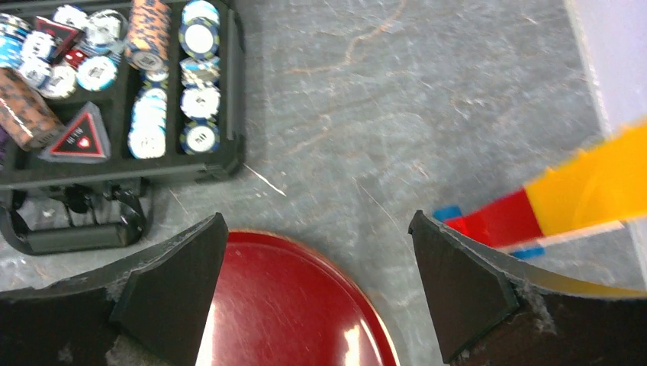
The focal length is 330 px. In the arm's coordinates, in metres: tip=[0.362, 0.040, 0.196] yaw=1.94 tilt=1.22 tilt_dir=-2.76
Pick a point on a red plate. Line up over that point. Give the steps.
Red plate: pixel (293, 316)
Spot straight below the gripper: (326, 260)
Offset right in the picture ≈ -0.032 m
Offset up in the picture ≈ -0.049 m
Picture right, in the arm's axes = (cos(yaw), sin(yaw)) = (cos(1.94), sin(1.94)) = (-0.361, 0.933)
Picture up, in the arm's axes = (-sin(yaw), cos(yaw)) = (-0.933, -0.361)
Move = offset right × picture right + offset up × picture up = -0.032 × (-0.361, 0.933) + (-0.049) × (-0.933, -0.361) = (0.057, -0.012) m
Goal = tip + move = (0.362, 0.040) + (0.057, -0.012) = (0.419, 0.028) m
Distance to move = √(0.057² + (-0.012)²) = 0.058 m
Lined up before the move (within 0.02 m)? 0.058 ≥ 0.02, so no
